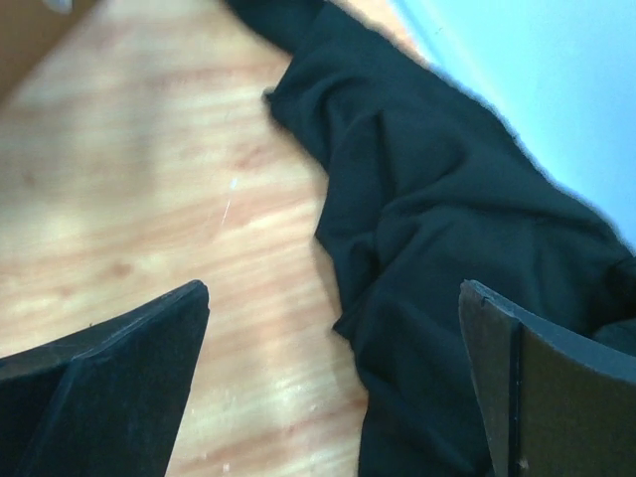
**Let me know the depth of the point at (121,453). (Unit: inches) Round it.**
Approx. 4 in.

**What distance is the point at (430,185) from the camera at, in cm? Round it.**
Approx. 22 cm.

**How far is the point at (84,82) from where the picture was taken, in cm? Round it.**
Approx. 30 cm.

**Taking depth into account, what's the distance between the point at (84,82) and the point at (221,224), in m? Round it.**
Approx. 0.15 m.

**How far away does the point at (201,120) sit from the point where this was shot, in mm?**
Approx. 299 mm.

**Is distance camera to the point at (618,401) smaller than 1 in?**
Nope.

